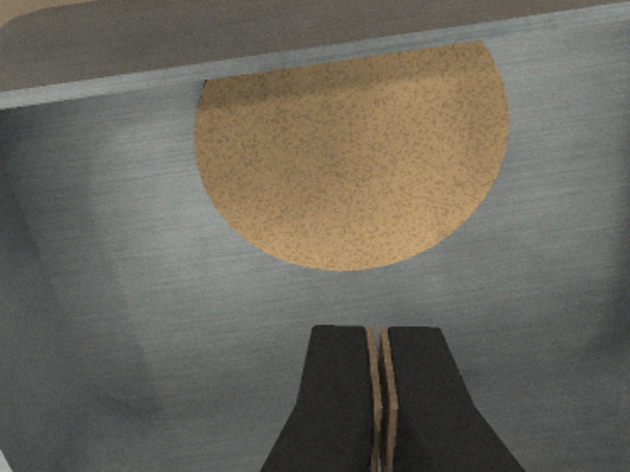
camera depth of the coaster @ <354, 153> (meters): 0.192
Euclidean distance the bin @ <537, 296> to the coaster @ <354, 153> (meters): 0.088
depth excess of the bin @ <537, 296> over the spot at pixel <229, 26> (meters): 0.096
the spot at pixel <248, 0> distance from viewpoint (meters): 0.150
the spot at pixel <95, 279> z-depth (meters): 0.217
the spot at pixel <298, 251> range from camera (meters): 0.210
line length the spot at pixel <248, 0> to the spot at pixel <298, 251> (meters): 0.084
